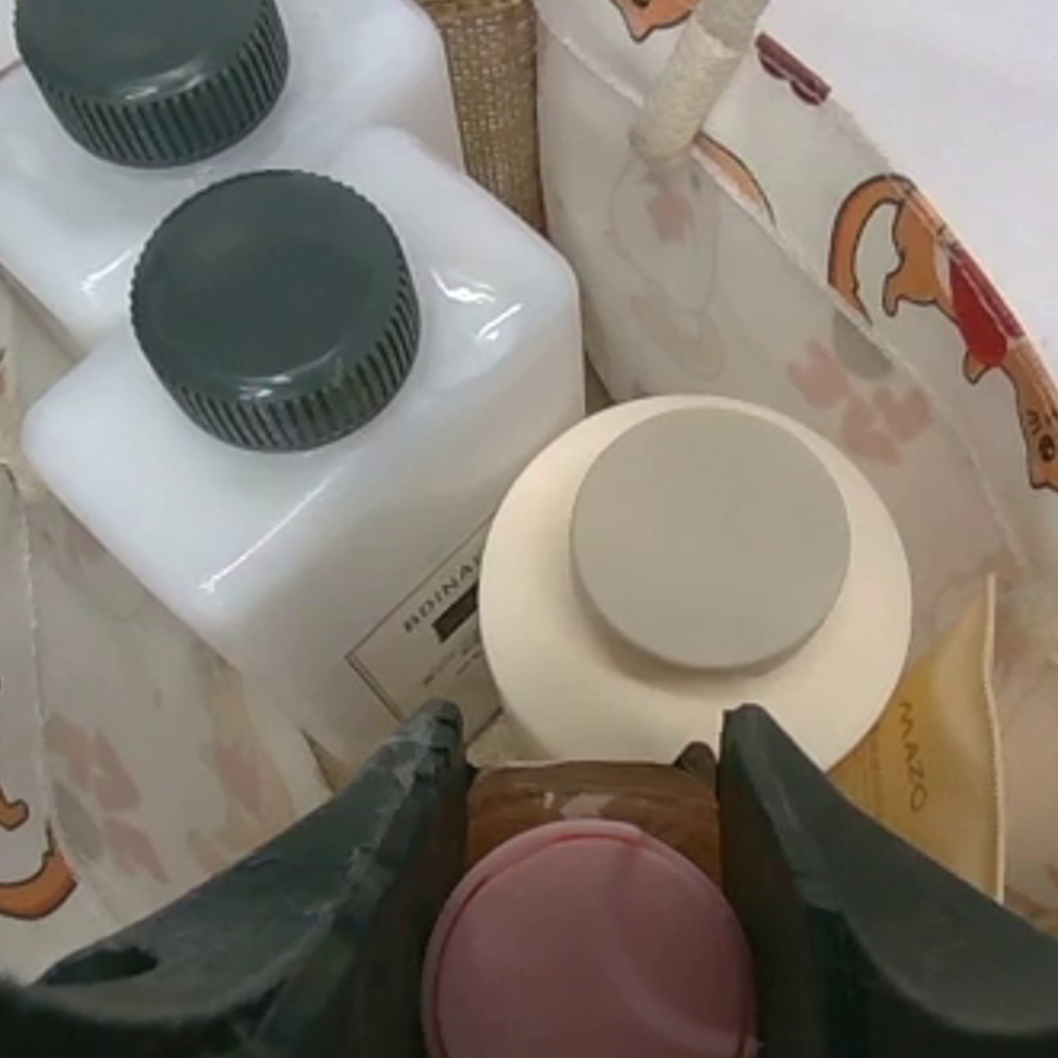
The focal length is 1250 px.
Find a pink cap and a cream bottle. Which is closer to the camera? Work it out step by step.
Pink cap: pixel (586, 960), depth ≈ 10.9 cm
Cream bottle: pixel (692, 560), depth ≈ 17.1 cm
Comparison: 10.9 < 17.1
Closer: pink cap
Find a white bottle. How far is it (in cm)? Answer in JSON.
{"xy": [196, 49], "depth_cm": 16.8}
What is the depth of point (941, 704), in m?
0.188
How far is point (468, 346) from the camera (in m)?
0.173
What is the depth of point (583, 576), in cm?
17.0
